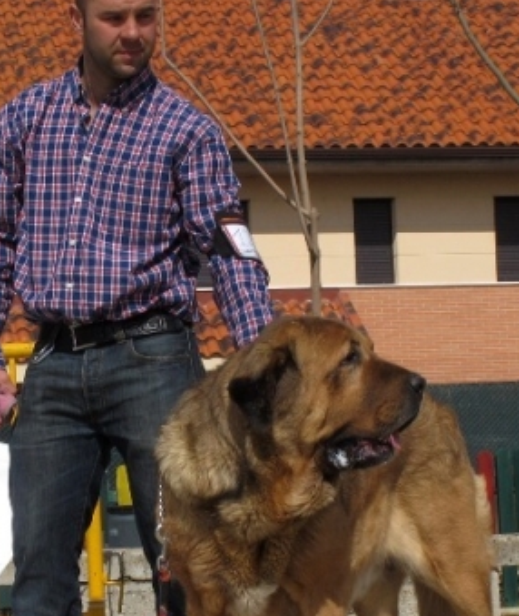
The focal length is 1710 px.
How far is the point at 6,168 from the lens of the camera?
18.8ft

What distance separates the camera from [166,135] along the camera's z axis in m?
5.58

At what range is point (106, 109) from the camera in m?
5.60

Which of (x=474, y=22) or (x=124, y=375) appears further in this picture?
(x=474, y=22)

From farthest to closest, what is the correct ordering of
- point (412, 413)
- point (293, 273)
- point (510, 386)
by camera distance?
point (293, 273) > point (510, 386) > point (412, 413)

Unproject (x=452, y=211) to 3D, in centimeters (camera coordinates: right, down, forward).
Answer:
(308, -153, 2756)

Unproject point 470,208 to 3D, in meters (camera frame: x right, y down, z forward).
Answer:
(3.37, -1.59, 27.59)

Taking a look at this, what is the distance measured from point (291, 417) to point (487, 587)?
58.4 inches

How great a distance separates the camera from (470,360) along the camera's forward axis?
27.3 metres

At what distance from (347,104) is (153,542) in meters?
22.3

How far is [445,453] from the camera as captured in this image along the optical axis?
19.8 feet

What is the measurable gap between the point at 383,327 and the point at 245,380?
2243 cm

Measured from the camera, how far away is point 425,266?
27.5 meters

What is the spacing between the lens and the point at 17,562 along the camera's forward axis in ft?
18.6

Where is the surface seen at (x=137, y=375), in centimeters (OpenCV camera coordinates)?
(-39, 22, 550)

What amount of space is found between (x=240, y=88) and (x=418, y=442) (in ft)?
72.1

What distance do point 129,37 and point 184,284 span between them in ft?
2.68

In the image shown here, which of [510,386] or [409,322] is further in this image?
[409,322]

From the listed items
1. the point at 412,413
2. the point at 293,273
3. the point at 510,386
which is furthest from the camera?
the point at 293,273

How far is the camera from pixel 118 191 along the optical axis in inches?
217

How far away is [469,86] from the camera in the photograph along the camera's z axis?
2825cm

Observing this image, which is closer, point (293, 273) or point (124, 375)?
point (124, 375)

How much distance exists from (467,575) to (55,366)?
5.37ft
